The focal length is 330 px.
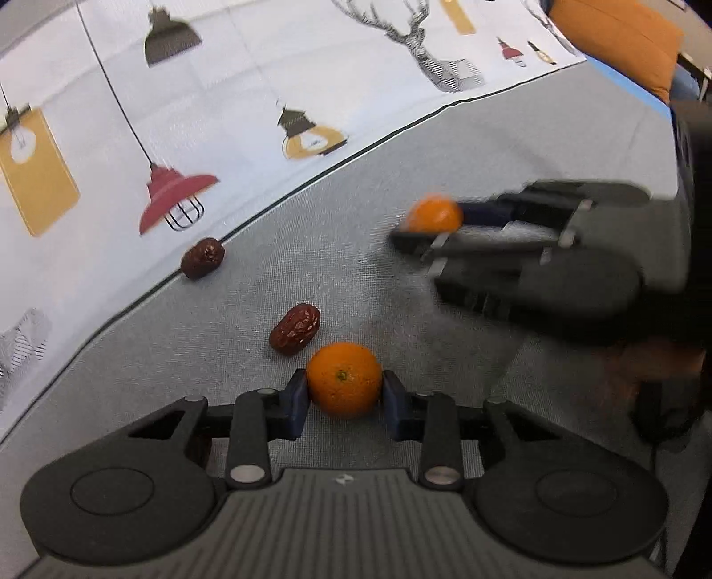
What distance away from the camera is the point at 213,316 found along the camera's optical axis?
0.634ft

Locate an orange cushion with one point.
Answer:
(619,41)

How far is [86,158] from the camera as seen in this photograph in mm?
197

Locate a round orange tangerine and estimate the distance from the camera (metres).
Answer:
(344, 385), 0.130 metres

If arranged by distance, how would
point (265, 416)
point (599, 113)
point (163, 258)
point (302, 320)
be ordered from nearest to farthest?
1. point (265, 416)
2. point (302, 320)
3. point (163, 258)
4. point (599, 113)

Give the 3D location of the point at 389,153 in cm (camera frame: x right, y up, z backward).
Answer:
(3.8, 12.8, -27.5)

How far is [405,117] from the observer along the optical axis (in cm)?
31.3

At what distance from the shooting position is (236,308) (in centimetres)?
19.6

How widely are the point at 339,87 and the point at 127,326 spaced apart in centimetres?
30.8

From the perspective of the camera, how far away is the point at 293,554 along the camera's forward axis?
40 millimetres

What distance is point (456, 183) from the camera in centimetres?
25.3

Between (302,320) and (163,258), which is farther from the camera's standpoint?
(163,258)

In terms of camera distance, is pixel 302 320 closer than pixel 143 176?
Yes

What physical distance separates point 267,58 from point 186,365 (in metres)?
0.294

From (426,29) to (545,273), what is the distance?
0.451 meters

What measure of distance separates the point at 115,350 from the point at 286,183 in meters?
0.183

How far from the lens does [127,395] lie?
0.165 m

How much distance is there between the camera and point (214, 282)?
20.6 centimetres

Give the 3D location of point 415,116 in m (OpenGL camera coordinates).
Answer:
(0.074, 0.195, -0.314)
